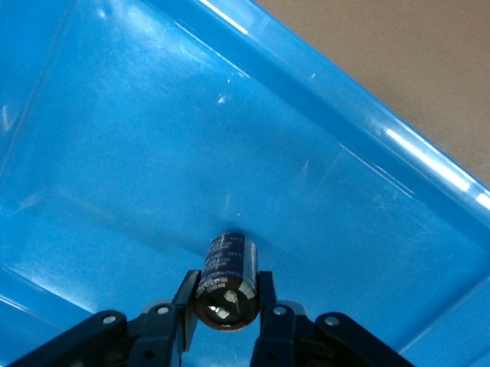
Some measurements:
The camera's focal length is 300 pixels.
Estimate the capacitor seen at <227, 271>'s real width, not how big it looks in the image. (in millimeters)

Approx. 27 mm.

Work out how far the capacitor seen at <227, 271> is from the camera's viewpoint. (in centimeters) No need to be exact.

Approx. 14 cm.

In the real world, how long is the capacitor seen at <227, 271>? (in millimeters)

Approx. 53 mm.

